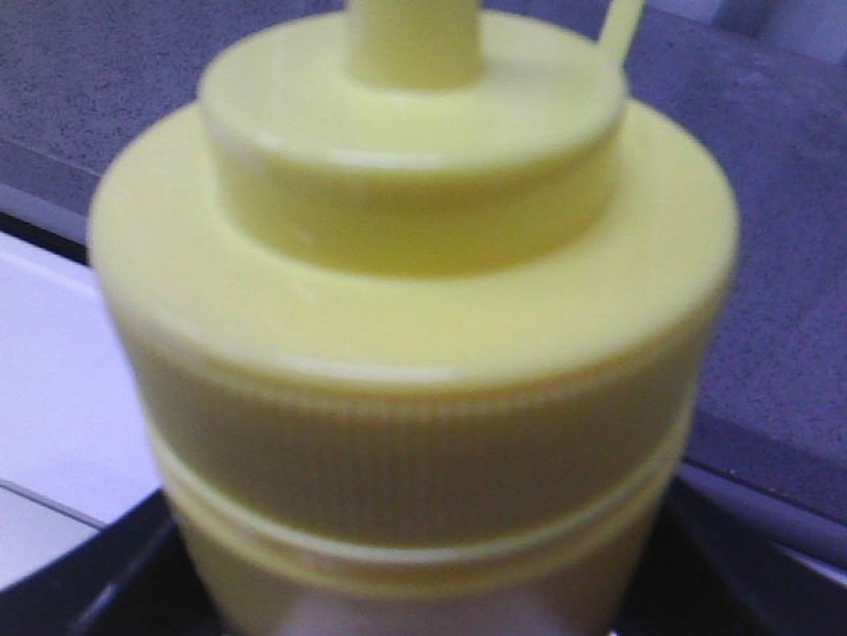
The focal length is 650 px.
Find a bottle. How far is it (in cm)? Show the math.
Position in the image: (413, 270)
Edges: (113, 318), (713, 318)
Apparent span = 713 - 113 = 600 px
True span ≈ 5.2 cm
Depth = focal length × true span / apparent span = 650 × 5.2 / 600 = 5.6 cm
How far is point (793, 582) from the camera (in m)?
0.06
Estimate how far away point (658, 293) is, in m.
0.06
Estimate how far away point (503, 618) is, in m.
0.06
